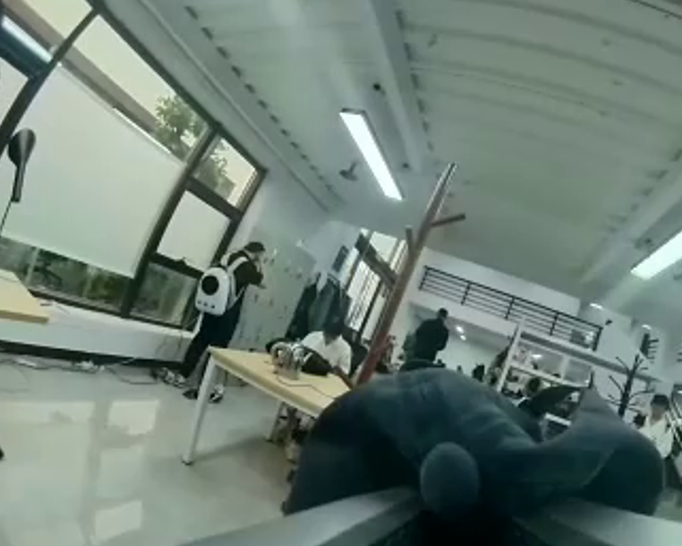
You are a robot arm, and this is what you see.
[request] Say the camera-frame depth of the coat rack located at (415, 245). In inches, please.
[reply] 33.1 inches.
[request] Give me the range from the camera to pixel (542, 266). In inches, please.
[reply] 138.1 inches.
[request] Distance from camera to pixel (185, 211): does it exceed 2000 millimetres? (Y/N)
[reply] Y.
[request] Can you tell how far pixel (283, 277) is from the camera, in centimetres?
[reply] 403.4 centimetres.
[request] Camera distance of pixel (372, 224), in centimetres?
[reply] 473.7 centimetres.
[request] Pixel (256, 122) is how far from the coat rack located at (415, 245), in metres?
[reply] 3.184 metres.
